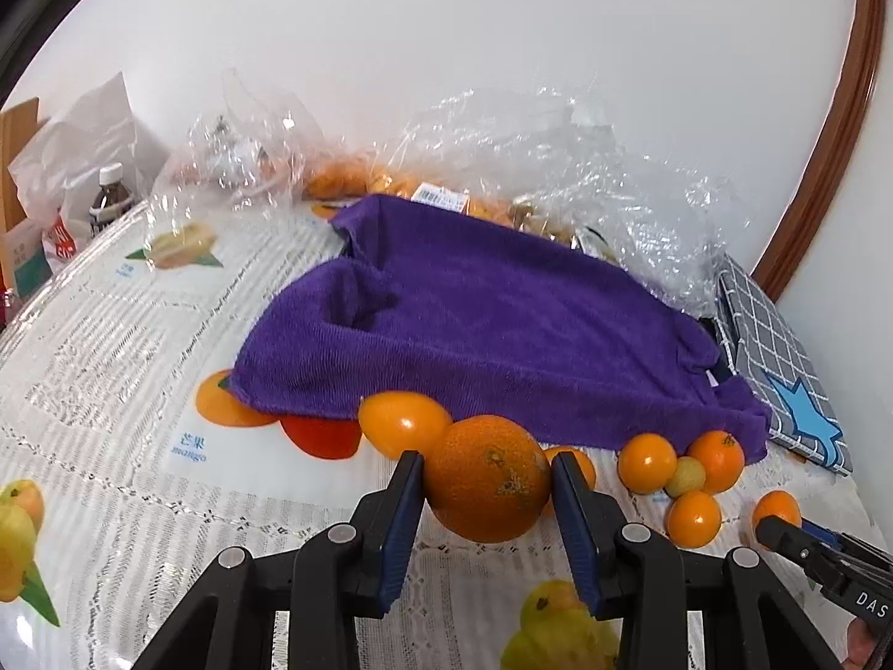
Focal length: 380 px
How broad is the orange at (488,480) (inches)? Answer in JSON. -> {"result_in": 1.5}
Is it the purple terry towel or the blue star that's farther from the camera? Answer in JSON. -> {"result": "blue star"}
